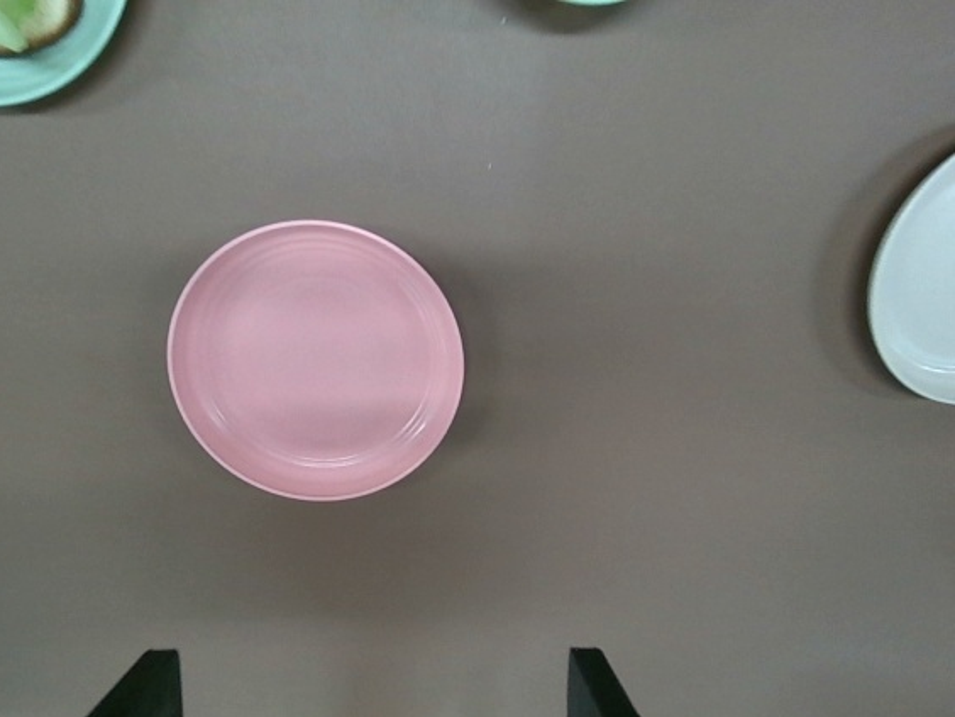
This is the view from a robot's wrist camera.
Input: Which side should I shove the pink plate near (317, 343) from, right or left, so it slides out of the frame across the more distant side edge?
Output: Left.
Input: Suppose a sheet of paper hides the photo's left half. Would most of the pink plate near (317, 343) be hidden?
Output: Yes.
